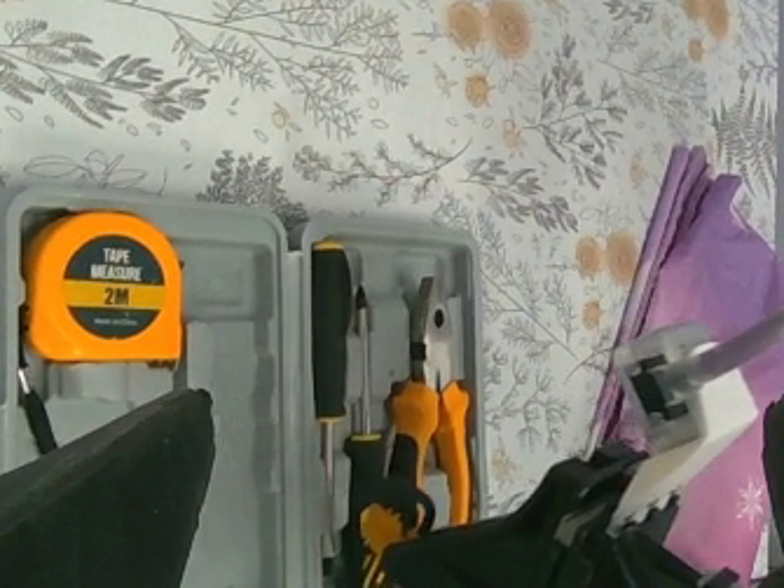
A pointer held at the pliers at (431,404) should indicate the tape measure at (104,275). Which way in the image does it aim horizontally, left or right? left
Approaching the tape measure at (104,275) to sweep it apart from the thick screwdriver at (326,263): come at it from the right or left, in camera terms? right
